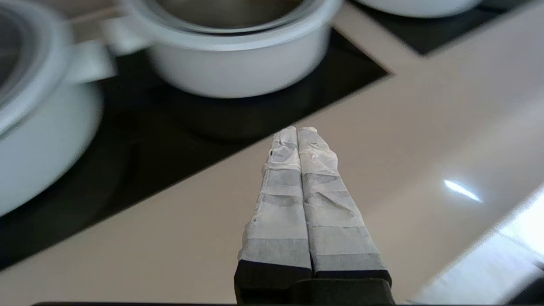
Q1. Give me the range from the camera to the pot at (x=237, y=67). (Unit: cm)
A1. 41.0 centimetres

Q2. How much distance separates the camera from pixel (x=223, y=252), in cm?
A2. 34.1 centimetres

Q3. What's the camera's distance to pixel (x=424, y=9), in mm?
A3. 571 millimetres

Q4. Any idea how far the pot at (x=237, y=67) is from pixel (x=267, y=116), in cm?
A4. 8.9 centimetres

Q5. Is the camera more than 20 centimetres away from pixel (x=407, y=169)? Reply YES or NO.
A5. YES

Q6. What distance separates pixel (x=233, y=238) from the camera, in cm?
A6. 35.0 centimetres

